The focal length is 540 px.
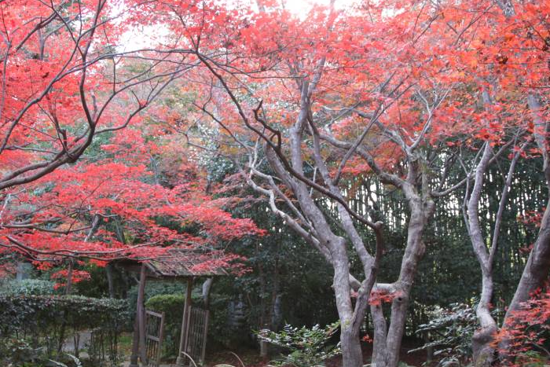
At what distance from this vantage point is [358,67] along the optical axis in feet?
24.5

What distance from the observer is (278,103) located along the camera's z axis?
1053 cm

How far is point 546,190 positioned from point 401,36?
578 cm

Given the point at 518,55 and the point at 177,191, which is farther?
the point at 177,191

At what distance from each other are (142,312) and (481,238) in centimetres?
627

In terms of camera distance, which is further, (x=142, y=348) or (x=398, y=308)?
(x=142, y=348)

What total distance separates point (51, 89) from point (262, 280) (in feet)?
27.5

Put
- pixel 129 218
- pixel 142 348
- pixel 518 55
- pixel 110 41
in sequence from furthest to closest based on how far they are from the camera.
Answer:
1. pixel 142 348
2. pixel 129 218
3. pixel 110 41
4. pixel 518 55

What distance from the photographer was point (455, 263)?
1212cm

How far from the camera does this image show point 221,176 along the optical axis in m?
13.2

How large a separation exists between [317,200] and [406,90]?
17.2ft

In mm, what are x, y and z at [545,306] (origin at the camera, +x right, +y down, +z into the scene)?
(2634, 1213, 5490)

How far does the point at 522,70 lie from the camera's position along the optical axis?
202 inches

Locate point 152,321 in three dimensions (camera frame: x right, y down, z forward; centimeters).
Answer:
(-260, 293, 1116)

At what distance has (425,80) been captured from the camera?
7903mm

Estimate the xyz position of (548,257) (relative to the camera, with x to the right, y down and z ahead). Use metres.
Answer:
(2.58, 0.71, 5.34)

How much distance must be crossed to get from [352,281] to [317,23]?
11.9 ft

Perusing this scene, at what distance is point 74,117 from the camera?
26.7 ft

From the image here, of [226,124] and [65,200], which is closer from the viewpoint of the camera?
[65,200]

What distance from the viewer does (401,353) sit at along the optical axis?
1246cm

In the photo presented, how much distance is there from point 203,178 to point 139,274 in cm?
363

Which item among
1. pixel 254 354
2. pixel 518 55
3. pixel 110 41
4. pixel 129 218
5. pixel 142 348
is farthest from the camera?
pixel 254 354

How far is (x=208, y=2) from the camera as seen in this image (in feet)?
20.5
